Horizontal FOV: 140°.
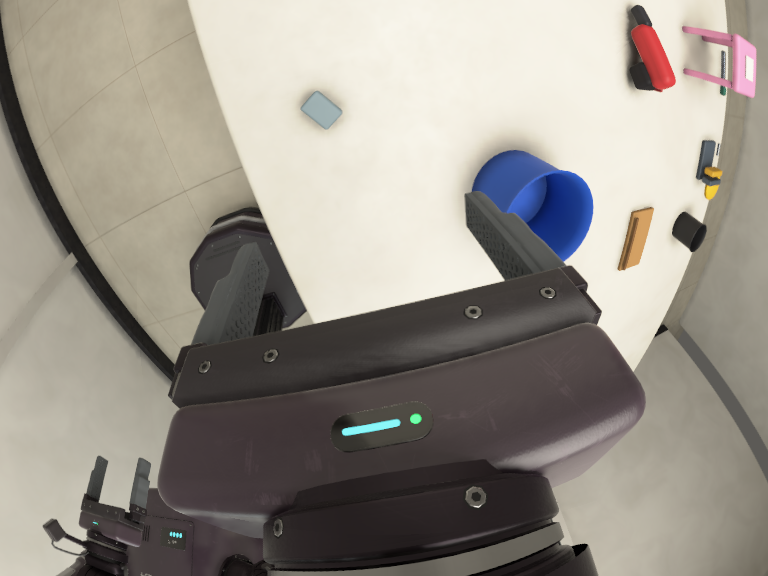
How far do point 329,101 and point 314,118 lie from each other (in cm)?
3.1

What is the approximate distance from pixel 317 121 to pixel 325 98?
3.4 centimetres

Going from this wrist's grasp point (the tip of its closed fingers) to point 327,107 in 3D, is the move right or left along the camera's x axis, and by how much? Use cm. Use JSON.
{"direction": "left", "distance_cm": 6.4}

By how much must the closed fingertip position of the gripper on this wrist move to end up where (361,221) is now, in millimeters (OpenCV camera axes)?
(-26, -81, 353)

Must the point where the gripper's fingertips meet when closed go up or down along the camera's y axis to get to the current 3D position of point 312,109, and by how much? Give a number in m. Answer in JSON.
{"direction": "up", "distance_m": 0.209}

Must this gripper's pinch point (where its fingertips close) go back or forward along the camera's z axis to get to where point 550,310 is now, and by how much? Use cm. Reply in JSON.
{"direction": "back", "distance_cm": 9.3}

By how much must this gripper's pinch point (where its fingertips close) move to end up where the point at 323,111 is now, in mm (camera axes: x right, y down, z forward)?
(-70, -207, 210)

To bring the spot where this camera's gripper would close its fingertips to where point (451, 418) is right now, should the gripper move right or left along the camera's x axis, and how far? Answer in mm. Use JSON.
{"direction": "right", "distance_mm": 23}

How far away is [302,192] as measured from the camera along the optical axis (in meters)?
0.465

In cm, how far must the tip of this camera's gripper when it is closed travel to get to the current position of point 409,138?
34.3

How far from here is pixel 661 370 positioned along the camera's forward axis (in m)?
2.157

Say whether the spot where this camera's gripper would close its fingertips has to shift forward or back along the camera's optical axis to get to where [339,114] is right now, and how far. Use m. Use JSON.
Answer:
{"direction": "forward", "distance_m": 0.216}

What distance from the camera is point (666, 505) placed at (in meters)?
1.288

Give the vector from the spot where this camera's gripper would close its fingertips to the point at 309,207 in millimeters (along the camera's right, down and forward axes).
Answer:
(-108, -99, 322)

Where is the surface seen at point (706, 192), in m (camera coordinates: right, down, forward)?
(0.981, -0.291, 0.561)

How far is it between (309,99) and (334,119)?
0.147 feet

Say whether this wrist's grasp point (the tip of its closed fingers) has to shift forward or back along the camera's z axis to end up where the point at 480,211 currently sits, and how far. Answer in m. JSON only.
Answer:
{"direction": "back", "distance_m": 0.024}

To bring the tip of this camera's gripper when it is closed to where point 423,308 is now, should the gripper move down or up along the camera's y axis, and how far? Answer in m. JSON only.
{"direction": "down", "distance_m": 0.034}

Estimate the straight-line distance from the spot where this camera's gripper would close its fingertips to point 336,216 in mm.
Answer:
357

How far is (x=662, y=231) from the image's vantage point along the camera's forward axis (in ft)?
2.088
